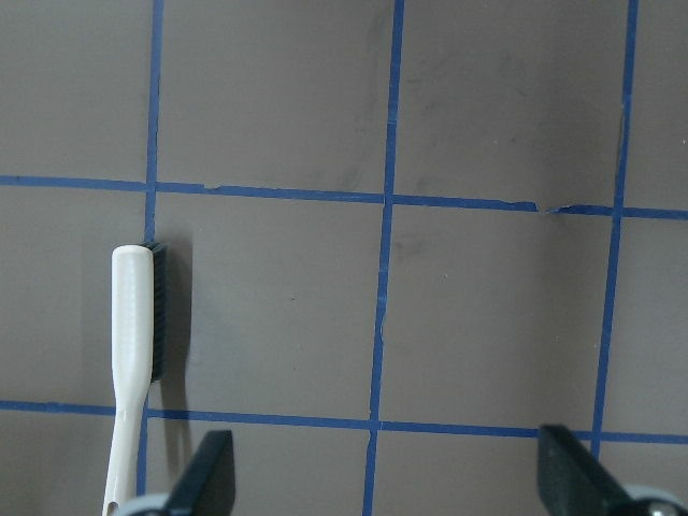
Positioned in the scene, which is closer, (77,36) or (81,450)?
(77,36)

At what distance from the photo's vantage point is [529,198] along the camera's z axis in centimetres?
51.0

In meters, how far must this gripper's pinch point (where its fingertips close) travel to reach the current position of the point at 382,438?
0.391

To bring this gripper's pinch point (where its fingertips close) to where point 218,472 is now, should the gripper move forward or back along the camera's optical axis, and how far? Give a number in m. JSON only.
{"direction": "back", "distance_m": 0.032}

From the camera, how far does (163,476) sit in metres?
0.529

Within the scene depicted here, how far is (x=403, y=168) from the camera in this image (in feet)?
1.667

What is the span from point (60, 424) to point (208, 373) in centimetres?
16.8

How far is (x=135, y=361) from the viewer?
468 mm

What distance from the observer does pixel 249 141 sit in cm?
50.6

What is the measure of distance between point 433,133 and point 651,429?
38.9cm

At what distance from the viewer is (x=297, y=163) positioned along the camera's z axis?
507 mm

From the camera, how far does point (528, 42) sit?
49.9 cm

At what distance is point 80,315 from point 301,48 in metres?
0.358

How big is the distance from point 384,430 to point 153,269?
289 millimetres

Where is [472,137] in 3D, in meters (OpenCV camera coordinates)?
(0.124, -0.120, 0.506)

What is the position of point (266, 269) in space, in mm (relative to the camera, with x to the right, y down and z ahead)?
(-87, 15, 515)

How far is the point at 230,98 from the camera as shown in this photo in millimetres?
502

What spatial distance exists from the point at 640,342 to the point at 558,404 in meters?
0.107

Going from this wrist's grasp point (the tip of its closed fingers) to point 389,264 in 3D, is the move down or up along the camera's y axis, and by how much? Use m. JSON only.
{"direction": "up", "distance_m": 0.049}

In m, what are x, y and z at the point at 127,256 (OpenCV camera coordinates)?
(-0.206, 0.002, 0.459)

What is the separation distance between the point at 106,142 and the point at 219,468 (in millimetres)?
465

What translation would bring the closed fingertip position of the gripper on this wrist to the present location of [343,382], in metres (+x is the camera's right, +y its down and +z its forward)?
(-0.018, 0.074, 0.363)

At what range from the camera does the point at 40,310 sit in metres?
0.518
